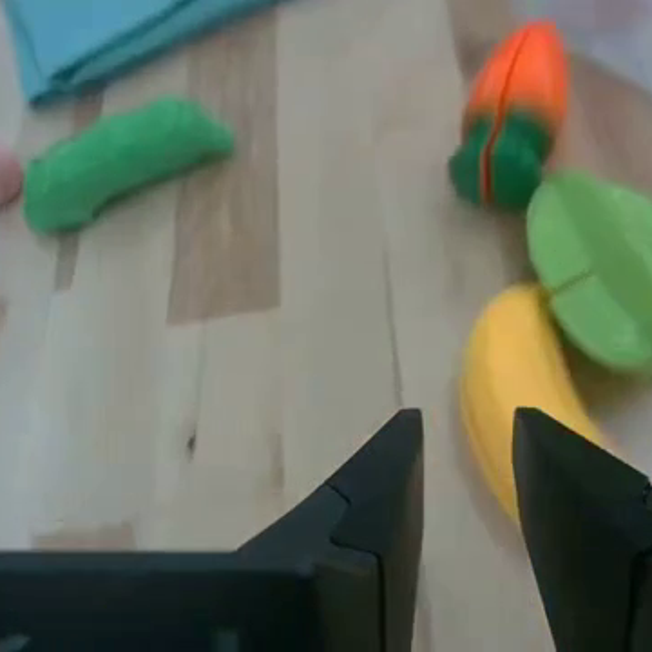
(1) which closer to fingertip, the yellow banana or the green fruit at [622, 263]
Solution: The yellow banana.
